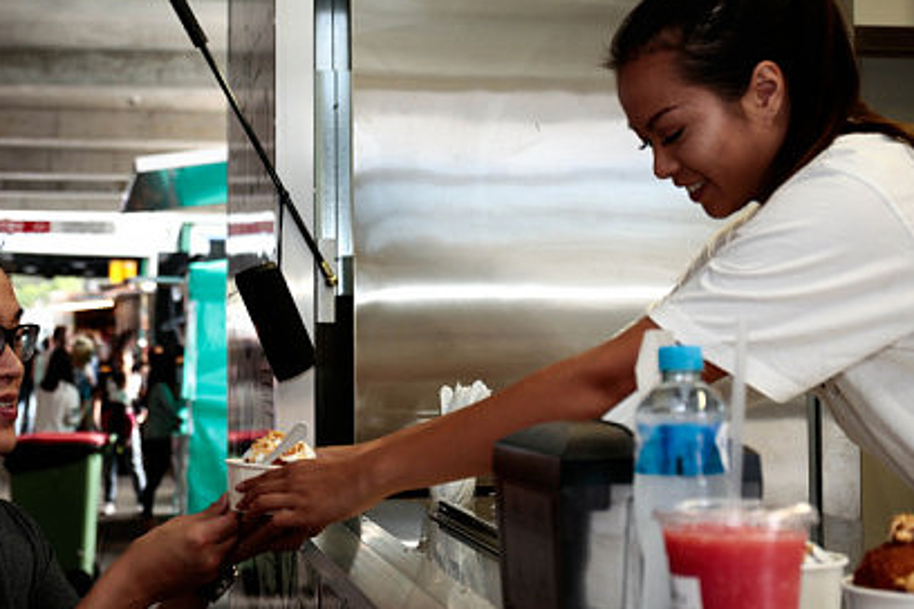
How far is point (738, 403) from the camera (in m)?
1.073
